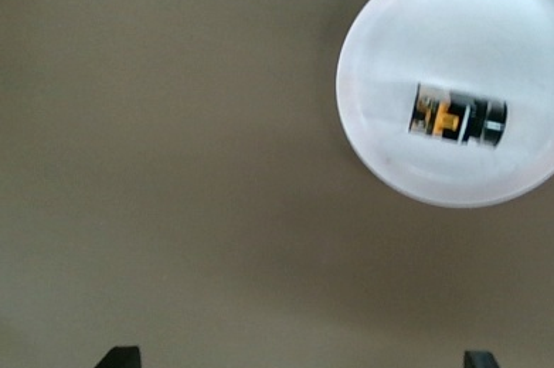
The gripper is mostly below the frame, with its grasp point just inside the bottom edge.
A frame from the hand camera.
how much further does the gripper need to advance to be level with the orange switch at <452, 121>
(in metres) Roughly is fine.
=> 0.23 metres
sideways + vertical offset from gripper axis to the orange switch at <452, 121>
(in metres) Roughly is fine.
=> 0.09 metres right and 0.06 metres up
